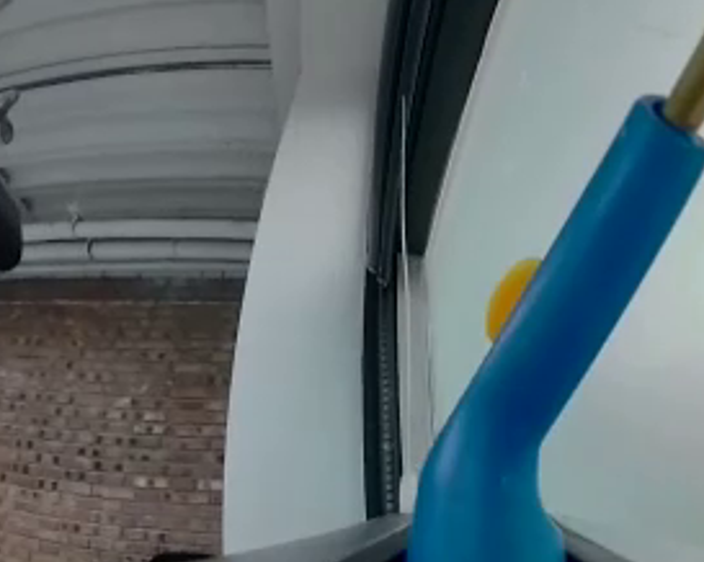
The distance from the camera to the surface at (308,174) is 97.6 centimeters.
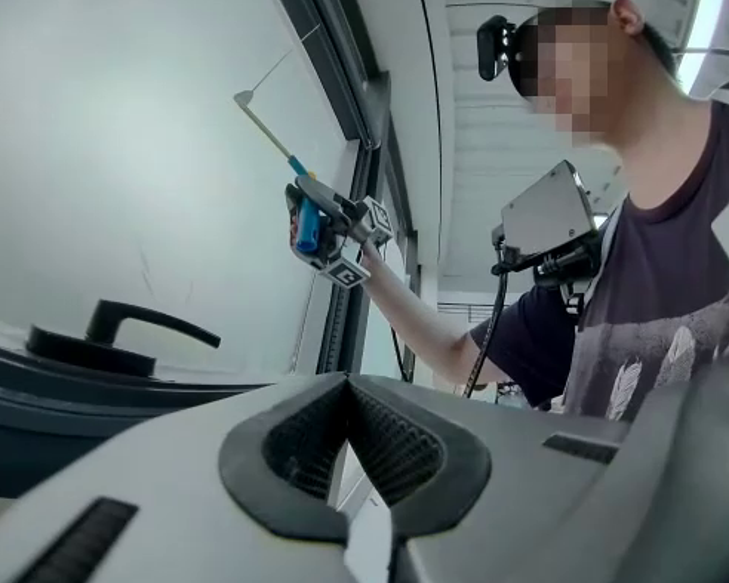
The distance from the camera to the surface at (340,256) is 33.3 centimeters.
